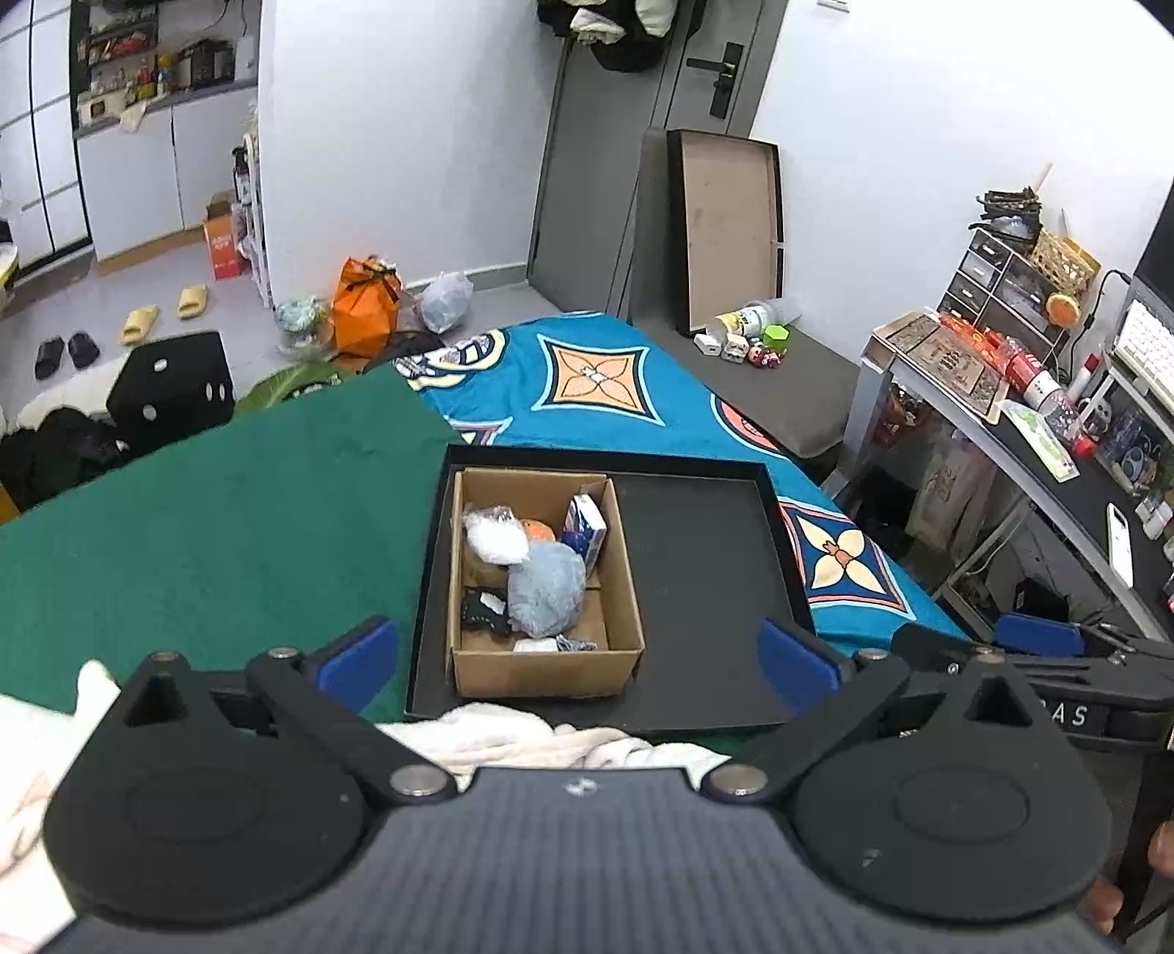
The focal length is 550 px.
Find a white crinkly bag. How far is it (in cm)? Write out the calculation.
Position in the image: (495, 539)
Edge pixels: (464, 534), (527, 537)
Size in the image = sqrt((527 - 464)^2 + (537 - 534)^2) = 63 px
True size ≈ 5.8 cm
Depth = focal length * true size / size in the image = 550 * 5.8 / 63 = 50.6 cm
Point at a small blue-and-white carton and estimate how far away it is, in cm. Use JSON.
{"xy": [585, 529], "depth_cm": 53.0}
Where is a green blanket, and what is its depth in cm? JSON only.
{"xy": [219, 514], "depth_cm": 55.4}
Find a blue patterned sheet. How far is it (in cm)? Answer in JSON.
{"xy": [624, 374], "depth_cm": 84.2}
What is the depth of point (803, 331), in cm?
117.7
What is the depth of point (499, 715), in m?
0.404
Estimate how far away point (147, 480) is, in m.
0.555
